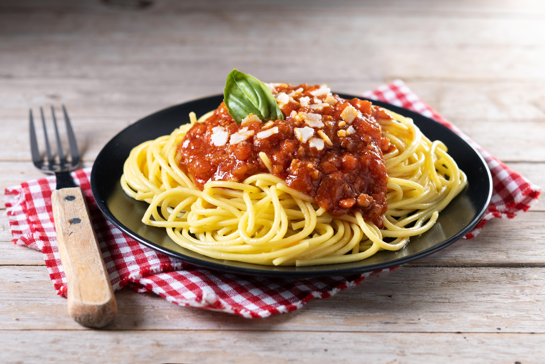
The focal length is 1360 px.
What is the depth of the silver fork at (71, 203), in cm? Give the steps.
Opposite edges: (42, 108), (98, 327)
Physical span ≈ 11.3 cm
Span in pixels = √((98 − 42)² + (327 − 108)²) = 226 px
Depth = focal length × physical span / span in pixels = 1360 × 11.3 / 226 = 68.0 cm
